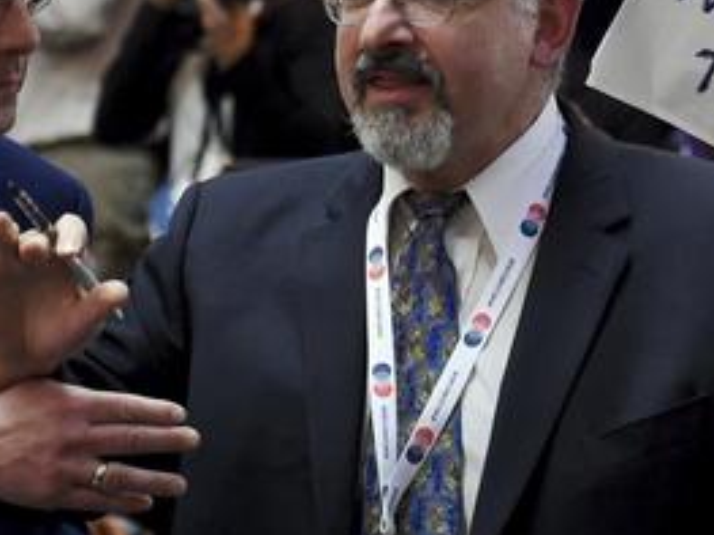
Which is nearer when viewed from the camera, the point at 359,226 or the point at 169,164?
the point at 359,226

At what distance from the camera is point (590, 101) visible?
23.6ft

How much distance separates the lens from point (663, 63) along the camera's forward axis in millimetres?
3889

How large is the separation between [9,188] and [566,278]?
1.97 feet

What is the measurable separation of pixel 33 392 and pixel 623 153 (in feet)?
2.78

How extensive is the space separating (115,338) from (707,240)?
66cm

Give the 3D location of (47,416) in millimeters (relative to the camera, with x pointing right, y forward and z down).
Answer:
(-289, 3501, 140)

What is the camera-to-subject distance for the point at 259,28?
768cm

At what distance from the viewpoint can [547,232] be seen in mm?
3966

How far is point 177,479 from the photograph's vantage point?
357cm

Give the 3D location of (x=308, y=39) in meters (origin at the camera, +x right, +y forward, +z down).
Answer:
(-0.10, 7.57, -0.46)

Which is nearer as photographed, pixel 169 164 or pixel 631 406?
pixel 631 406

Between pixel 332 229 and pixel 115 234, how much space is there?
3815 millimetres

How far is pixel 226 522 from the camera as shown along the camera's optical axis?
3.97 m

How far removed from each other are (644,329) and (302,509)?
1.32ft

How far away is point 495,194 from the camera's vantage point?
3974 millimetres

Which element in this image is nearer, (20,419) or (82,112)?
(20,419)

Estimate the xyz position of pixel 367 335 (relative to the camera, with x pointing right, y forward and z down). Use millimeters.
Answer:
(11, 3955, 72)

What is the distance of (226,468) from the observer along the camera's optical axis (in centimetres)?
397

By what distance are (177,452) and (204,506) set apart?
0.35 m

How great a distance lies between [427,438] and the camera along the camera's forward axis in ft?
12.7
